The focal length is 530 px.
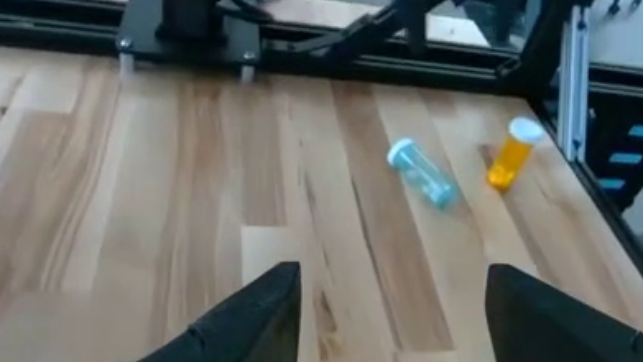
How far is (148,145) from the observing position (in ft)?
1.389

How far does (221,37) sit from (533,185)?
1.052ft

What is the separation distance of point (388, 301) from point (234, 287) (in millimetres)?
101

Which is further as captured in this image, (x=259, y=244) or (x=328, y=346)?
(x=259, y=244)

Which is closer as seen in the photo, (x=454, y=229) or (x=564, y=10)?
(x=454, y=229)

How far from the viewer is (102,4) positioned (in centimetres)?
53.2

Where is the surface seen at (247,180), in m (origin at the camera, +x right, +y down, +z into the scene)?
(-0.056, 0.000, 0.414)

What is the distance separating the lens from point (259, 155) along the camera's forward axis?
0.438m

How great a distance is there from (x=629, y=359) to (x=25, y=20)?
1.796 feet

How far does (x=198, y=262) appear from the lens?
0.349m

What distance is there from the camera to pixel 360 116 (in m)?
0.506

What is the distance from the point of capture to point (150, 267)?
34.1cm

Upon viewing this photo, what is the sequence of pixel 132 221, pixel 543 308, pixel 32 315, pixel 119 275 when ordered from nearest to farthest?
pixel 543 308, pixel 32 315, pixel 119 275, pixel 132 221

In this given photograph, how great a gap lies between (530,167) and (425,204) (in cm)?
13.5

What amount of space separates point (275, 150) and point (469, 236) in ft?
0.564

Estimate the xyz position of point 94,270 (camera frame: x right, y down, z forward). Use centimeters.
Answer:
(-13.8, 5.5, 33.2)

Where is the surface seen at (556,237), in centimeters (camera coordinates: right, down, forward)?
(19.4, 4.7, 42.6)

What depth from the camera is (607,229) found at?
44.5 cm

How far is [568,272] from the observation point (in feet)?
1.308

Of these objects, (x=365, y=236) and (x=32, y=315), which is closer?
(x=32, y=315)

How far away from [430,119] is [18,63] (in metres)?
0.370

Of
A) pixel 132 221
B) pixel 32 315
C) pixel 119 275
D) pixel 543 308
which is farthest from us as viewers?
pixel 132 221

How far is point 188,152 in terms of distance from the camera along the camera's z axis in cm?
42.6
